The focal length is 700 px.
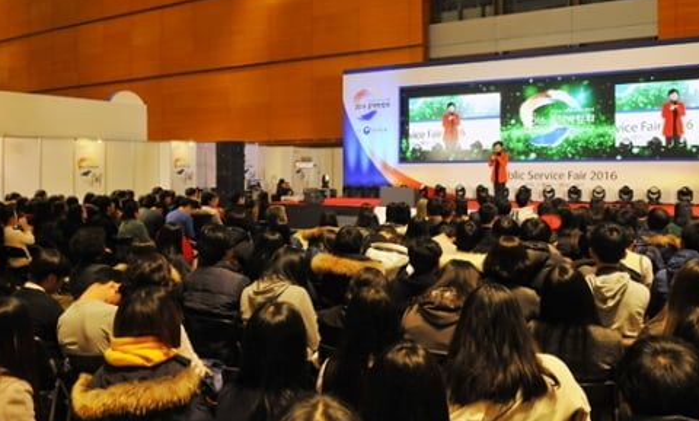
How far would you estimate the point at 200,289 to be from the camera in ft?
12.4

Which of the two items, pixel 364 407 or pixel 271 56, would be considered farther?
pixel 271 56

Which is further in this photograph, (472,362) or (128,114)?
(128,114)

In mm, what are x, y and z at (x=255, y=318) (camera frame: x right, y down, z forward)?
(-272, 312, 2033)

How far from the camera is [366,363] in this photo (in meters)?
2.31

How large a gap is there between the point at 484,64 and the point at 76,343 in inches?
486

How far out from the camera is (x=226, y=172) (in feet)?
56.6

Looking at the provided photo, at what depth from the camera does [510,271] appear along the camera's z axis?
11.5ft

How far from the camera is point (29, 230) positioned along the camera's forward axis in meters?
6.79

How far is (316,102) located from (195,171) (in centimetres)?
381

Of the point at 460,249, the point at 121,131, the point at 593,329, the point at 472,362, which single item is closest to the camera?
the point at 472,362

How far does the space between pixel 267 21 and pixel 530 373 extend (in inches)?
665

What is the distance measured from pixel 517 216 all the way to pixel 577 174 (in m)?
6.02

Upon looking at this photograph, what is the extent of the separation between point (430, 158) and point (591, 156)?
11.1 ft

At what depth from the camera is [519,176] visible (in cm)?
1400

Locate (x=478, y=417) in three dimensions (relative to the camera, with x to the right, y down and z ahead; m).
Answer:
(0.37, 0.59, 2.00)

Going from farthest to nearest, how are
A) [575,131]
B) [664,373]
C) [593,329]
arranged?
1. [575,131]
2. [593,329]
3. [664,373]

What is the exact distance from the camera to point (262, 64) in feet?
59.2

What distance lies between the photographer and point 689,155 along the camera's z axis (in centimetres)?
1229

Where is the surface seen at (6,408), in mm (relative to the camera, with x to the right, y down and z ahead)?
(-1023, 591, 2088)

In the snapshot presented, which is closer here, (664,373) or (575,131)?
(664,373)

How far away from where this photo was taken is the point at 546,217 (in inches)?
291

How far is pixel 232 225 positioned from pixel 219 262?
2717mm
